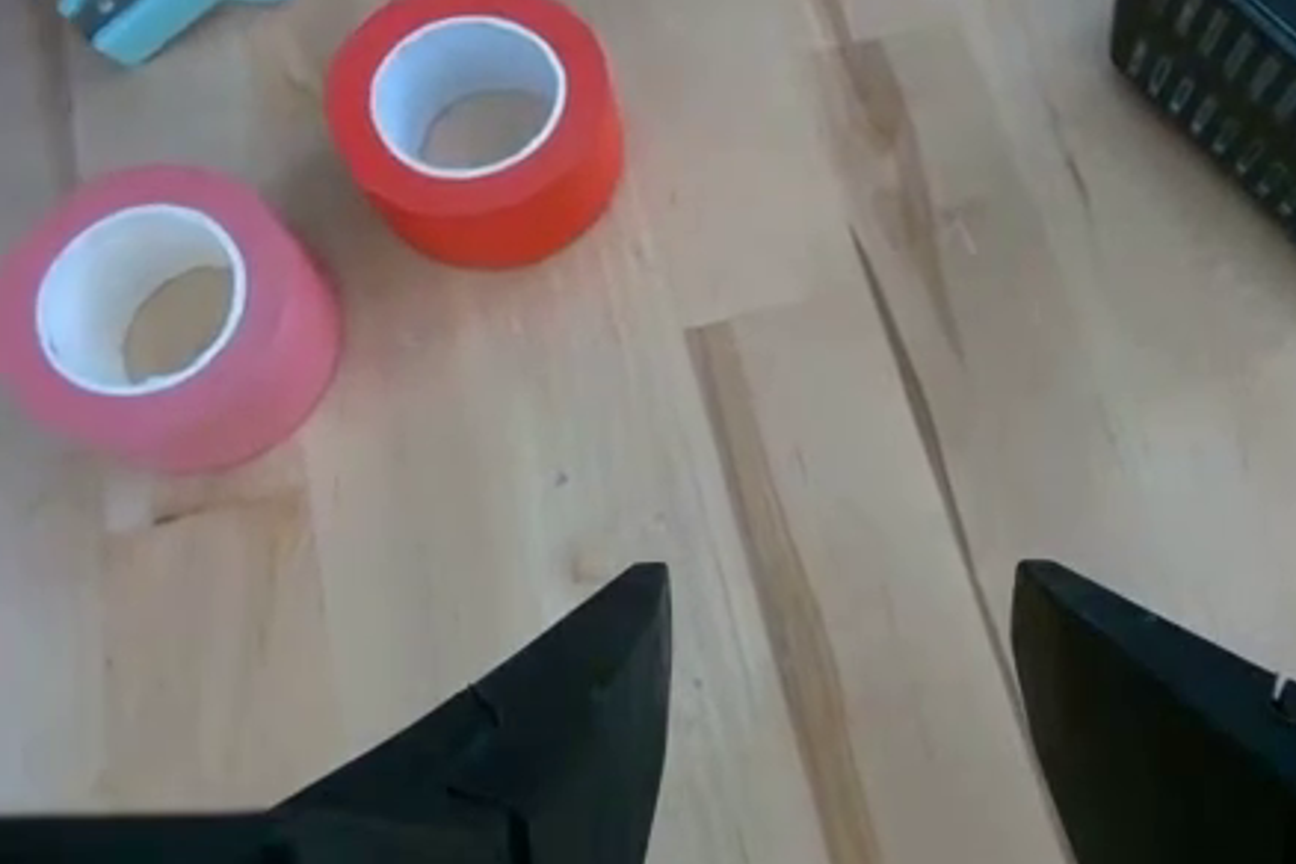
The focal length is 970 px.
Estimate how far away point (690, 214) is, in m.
0.227
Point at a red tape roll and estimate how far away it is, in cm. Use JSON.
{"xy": [471, 36], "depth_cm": 21.7}
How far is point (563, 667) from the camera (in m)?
0.080
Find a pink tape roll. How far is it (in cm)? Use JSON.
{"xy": [149, 223], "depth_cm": 20.4}
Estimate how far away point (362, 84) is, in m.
0.208
